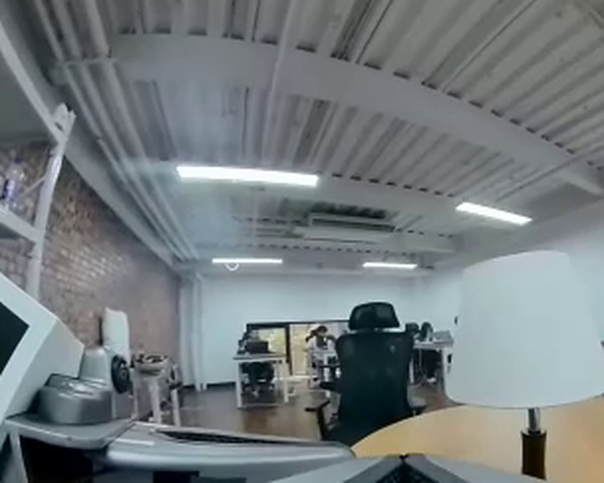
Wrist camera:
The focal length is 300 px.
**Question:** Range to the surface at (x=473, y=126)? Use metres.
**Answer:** About 2.342 m from the camera.

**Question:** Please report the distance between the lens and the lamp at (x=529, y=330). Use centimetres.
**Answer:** Depth: 23.3 cm.

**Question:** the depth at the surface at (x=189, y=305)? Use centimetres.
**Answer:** Its depth is about 561.7 cm.

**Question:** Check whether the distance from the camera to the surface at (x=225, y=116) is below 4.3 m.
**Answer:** Yes

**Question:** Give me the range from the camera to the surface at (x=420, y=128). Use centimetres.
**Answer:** Around 281.4 cm.

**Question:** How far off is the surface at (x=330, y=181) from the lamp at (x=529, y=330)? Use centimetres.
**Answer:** About 375.3 cm, straight-line.

